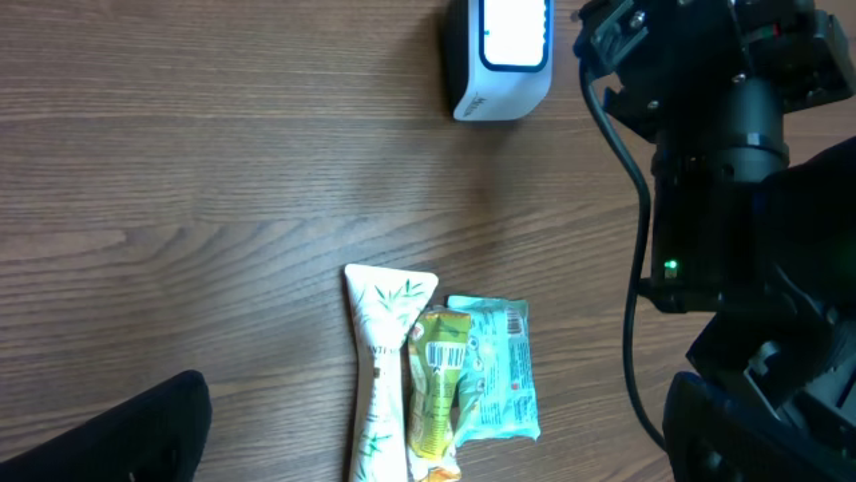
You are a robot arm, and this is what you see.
Figure out the distance from the fingertips to the green packet near (498, 396). Answer: 0.300 meters
What forward distance along the gripper's pointing direction separates the fingertips from the white Pantene tube? Answer: 0.238 meters
how far ahead along the gripper direction is the barcode near (444, 354) Answer: 0.199 meters
